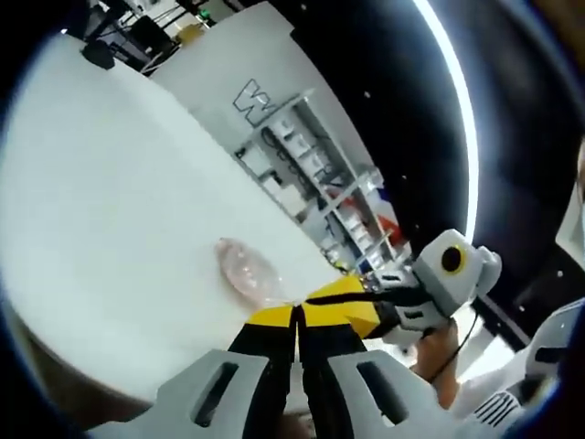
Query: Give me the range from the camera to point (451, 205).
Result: 271 cm
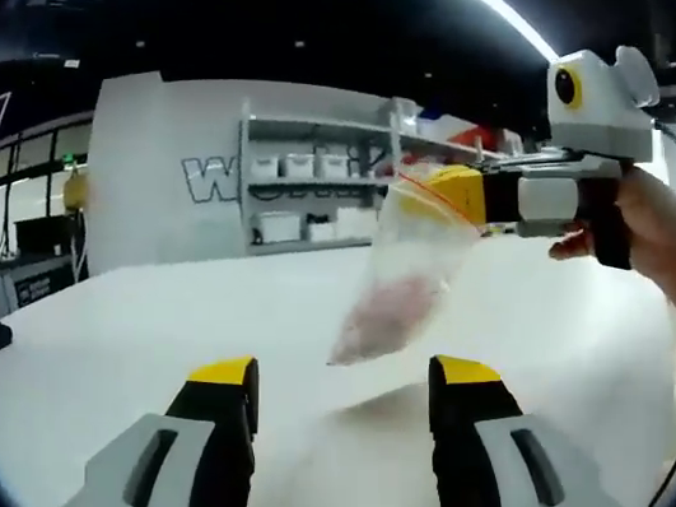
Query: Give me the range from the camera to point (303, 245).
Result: 243 cm
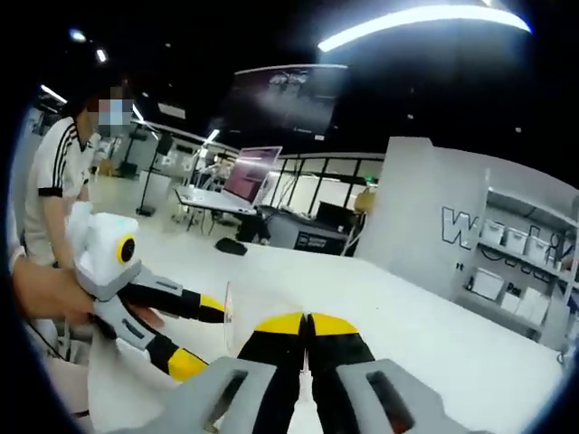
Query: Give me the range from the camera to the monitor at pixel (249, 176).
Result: 70 cm
